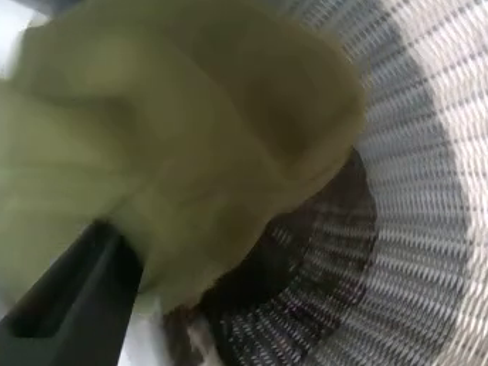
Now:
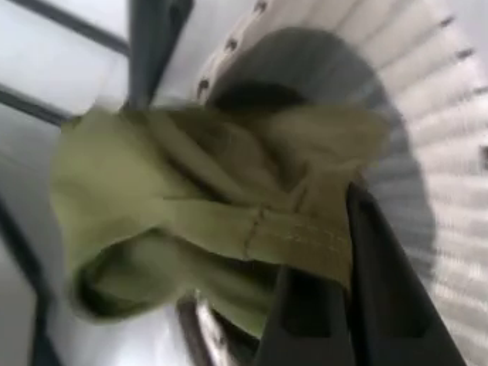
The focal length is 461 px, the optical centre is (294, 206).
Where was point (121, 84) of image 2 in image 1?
hidden
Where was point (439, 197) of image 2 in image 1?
[474, 174]
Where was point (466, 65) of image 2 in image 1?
out of view
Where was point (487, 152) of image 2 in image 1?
out of view
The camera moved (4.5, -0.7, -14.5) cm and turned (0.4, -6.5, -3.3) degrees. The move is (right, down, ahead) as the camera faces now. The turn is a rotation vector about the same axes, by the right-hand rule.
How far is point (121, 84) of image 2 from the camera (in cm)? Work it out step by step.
In image 1: hidden, so can't triangulate
Depth ≈ 73.4 cm
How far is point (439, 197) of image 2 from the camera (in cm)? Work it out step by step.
In image 1: (474, 174)
Lens distortion: small
Corrected for the turn = (474, 174) rotated by (-0.4, 6.5, 3.3) degrees = (539, 188)
Disparity in x = 539 - 439 = 100 px
Pixels from centre = 539 - 294 = 245 px
Depth = (focal length · move right - pixels from centre · move ahead) / disparity = (461 · 4.5 - 245 · (-14.5)) / 100 = (2074.5 - (-3552.5)) / 100 = 5627 / 100 = 56.3 cm
